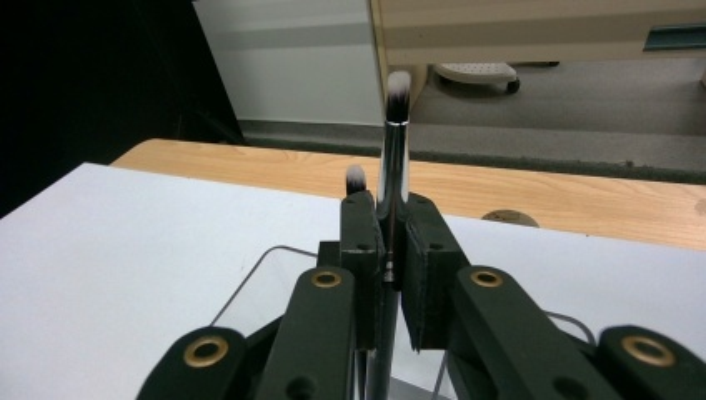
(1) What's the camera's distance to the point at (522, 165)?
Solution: approx. 125.1 cm
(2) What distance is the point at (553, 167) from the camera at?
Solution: approx. 121.6 cm
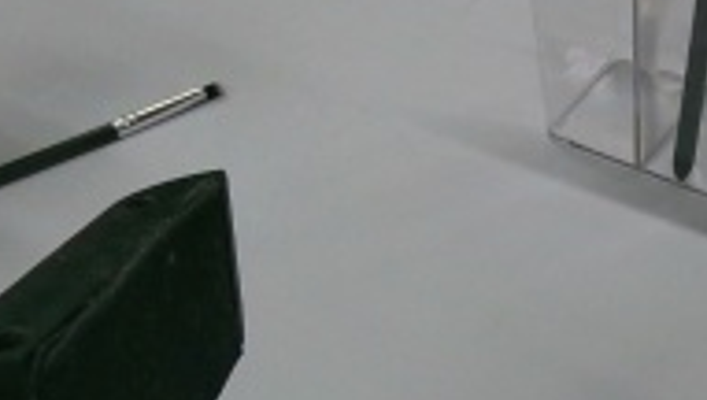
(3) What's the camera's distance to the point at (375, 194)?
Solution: approx. 30.5 cm
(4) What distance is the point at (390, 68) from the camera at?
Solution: approx. 36.1 cm
